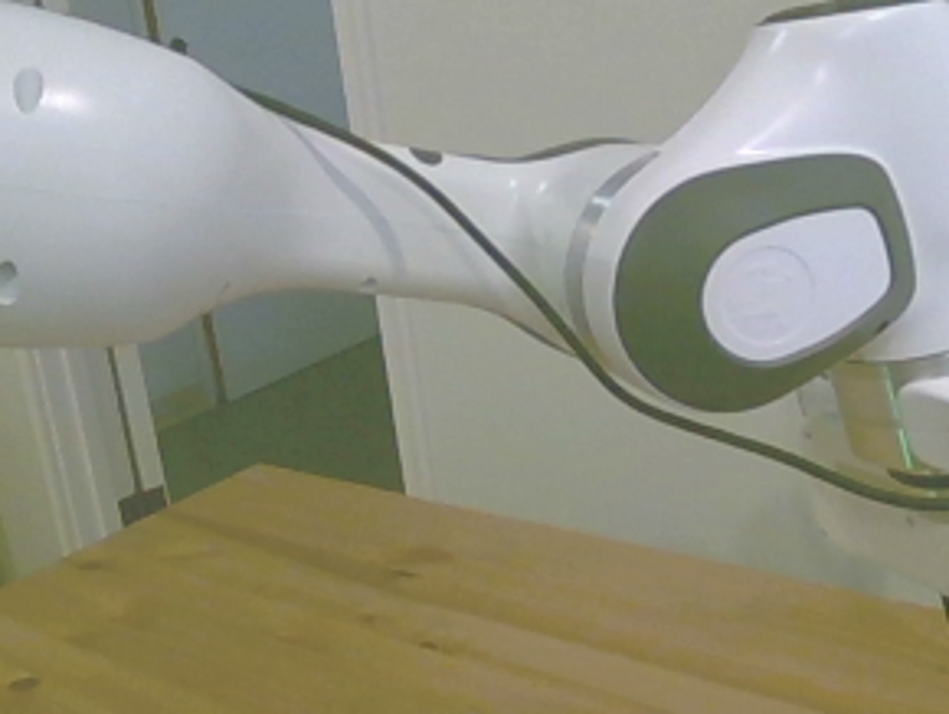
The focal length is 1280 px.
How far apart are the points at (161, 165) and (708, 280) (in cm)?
17.8
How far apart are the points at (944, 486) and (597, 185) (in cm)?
17.9
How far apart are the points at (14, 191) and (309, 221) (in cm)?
15.0
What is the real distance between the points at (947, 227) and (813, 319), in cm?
6.7
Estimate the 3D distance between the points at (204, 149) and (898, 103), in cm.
23.7
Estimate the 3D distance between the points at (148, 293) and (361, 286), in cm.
14.0
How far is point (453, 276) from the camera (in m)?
0.530
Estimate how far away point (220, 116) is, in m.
0.407
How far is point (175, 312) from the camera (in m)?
0.407
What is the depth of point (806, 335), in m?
0.433
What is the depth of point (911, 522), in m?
0.545
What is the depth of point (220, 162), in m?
0.402
